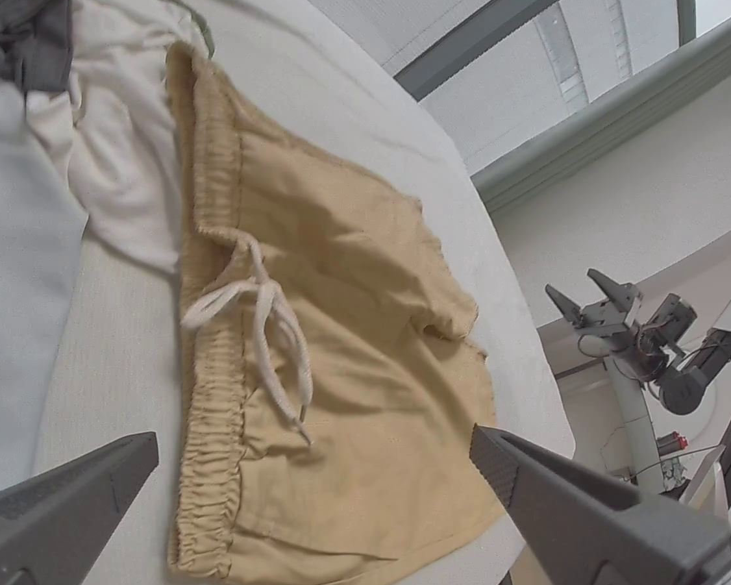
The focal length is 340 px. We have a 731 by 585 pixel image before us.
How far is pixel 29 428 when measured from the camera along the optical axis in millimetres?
90

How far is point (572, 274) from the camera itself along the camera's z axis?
74.63 inches

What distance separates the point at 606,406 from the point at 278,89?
289.1cm

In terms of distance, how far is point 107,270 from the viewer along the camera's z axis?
14.8 centimetres

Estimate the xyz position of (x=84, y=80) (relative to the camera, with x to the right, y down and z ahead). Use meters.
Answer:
(-0.153, -0.118, 0.125)

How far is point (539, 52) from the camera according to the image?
1.29m

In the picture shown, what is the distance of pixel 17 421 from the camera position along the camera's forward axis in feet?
0.28

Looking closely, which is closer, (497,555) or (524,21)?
(497,555)

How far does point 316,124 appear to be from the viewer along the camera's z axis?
0.42 metres

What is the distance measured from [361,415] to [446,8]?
1569 mm

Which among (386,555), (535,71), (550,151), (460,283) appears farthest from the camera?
(550,151)

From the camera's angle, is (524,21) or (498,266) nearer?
(498,266)

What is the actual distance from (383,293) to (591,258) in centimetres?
204.2

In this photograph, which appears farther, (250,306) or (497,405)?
(497,405)

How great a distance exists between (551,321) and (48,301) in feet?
7.35

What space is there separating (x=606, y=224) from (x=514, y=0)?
1.33m

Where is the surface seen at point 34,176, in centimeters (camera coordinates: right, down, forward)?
(-15.6, -5.4, 10.7)

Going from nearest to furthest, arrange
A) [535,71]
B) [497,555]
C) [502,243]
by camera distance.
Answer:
1. [497,555]
2. [535,71]
3. [502,243]

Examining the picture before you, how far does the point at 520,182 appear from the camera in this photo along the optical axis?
1877 mm

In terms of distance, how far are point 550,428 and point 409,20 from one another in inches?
59.99

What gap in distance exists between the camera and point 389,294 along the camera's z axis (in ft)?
0.97

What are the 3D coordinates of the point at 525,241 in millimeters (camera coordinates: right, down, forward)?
(1021, -305, 2064)

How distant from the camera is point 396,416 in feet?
0.98
